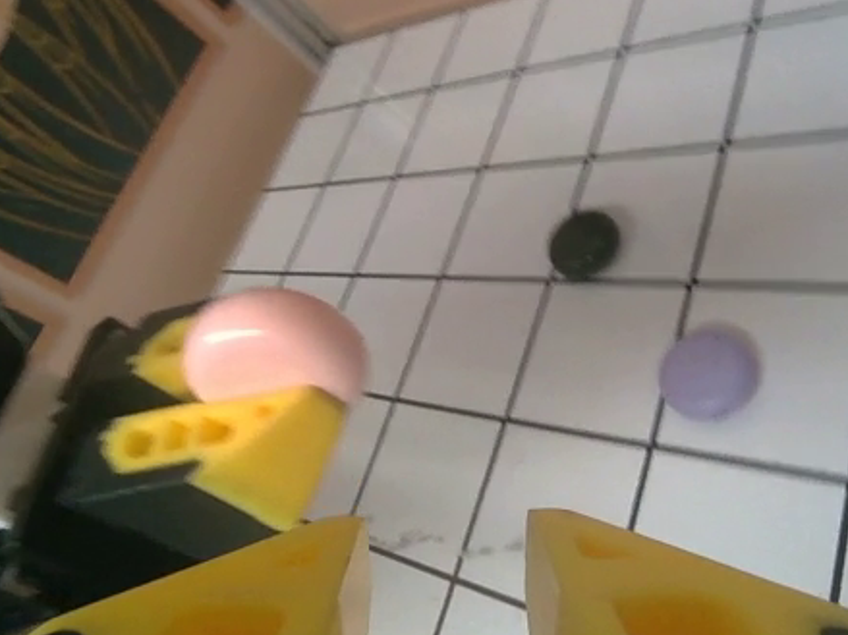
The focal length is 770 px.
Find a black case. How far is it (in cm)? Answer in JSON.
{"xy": [586, 244], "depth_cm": 49.1}
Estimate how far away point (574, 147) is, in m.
0.57
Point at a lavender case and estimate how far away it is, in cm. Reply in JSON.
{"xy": [709, 373], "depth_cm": 39.4}
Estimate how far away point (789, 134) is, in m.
0.46
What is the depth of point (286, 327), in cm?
19.1
